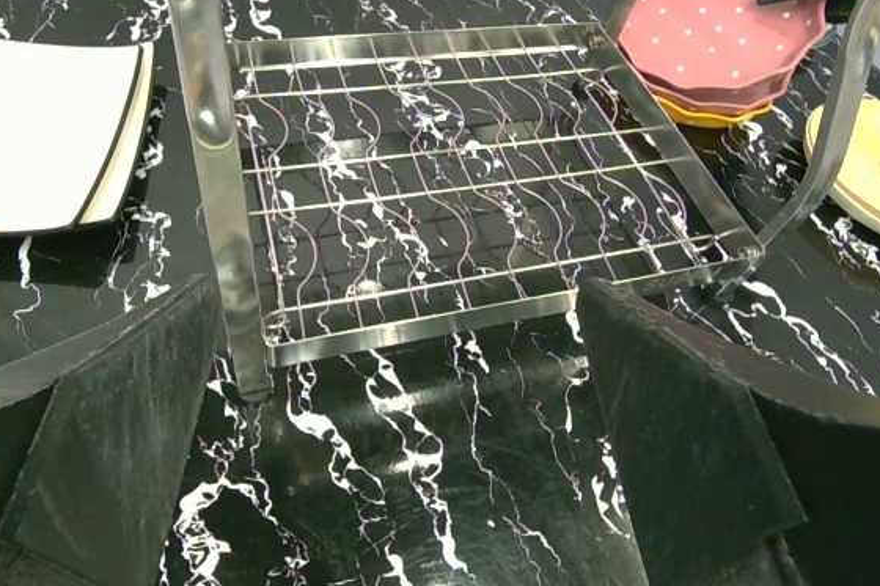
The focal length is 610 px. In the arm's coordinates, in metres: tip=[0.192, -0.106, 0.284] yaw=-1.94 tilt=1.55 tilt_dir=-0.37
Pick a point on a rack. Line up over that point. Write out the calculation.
Rack: at (436, 212)
Going straight down, the gripper lands at: (348, 537)
Error right in the picture ~ 0.056 m
Error up in the picture ~ 0.253 m
Picture right, in the arm's axes = (cos(yaw), sin(yaw)) = (cos(-1.94), sin(-1.94)) = (-0.361, -0.933)
Picture up, in the arm's axes = (-sin(yaw), cos(yaw)) = (0.933, -0.361)
Move = error right * picture right + error up * picture up = 0.056 * (-0.361, -0.933) + 0.253 * (0.933, -0.361) = (0.216, -0.144) m
Goal = tip + move = (0.192, -0.106) + (0.216, -0.144) = (0.408, -0.250) m
Distance to move = sqrt(0.216**2 + (-0.144)**2) = 0.260 m
Lined up to begin with (within 0.02 m)? 0.260 >= 0.02, so no
